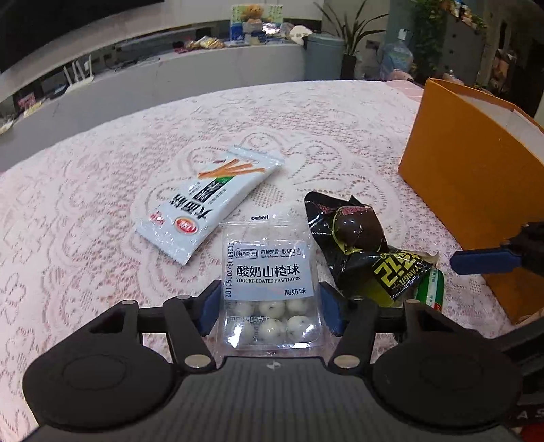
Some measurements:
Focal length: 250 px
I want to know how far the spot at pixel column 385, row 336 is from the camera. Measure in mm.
143 millimetres.
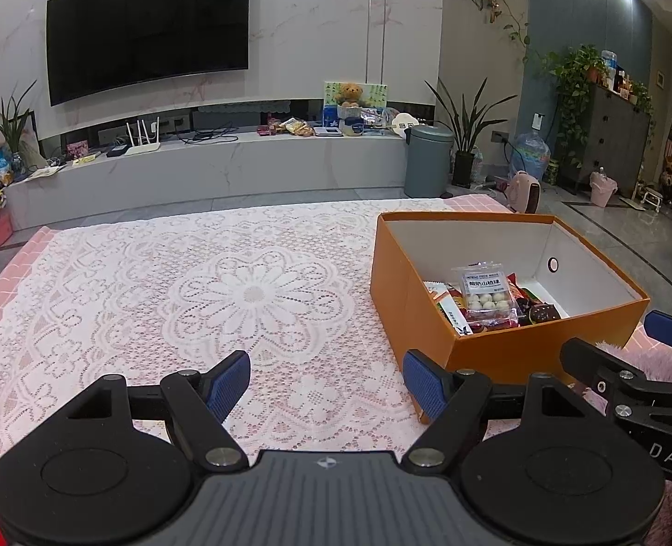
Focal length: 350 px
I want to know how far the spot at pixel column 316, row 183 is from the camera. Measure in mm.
1861 millimetres.
